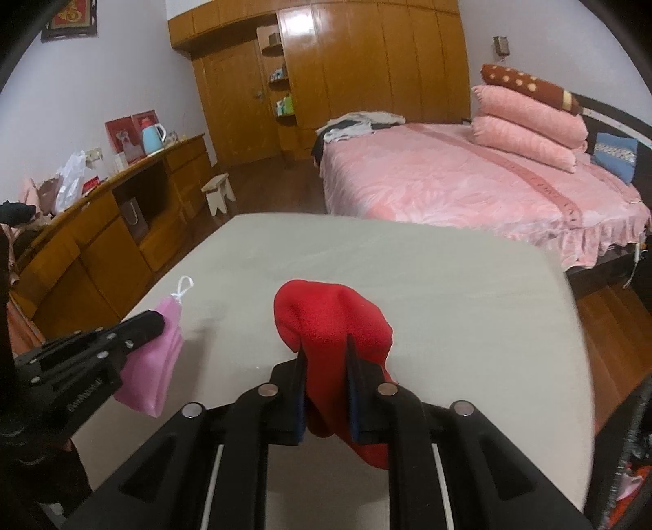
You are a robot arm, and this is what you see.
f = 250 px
Question: Report the point-to-point distance between point (471,93) and point (241,117). I need it in meters. Tell me briefly.
Answer: approx 3.214 meters

Question: How far back from the lens is point (268,397) in meters? Tell me briefly.
Answer: Estimated at 0.072 meters.

Question: How far does the camera sit from point (241,117) in meters? Tell me briefly.
Answer: Its depth is about 2.857 meters.

Question: I'd like to know the distance between point (390,270) and point (456,195). I need it in meters. Tell me briefly.
Answer: Just about 0.403 meters.

Question: depth from camera for point (390,270)
I need it in meters. Tell me briefly.
Answer: About 0.284 meters.

Question: how far away is point (207,109) from the camera in this shot
I need it in meters. Tell me briefly.
Answer: Roughly 2.697 meters from the viewpoint.

Question: how far point (268,397) from point (254,224)
I need it in meters. Tell me briefly.
Answer: ~0.401 meters

Question: Along the viewing direction, how far away is point (456,195) in meters? Tell me briefly.
Answer: Maybe 0.535 meters.

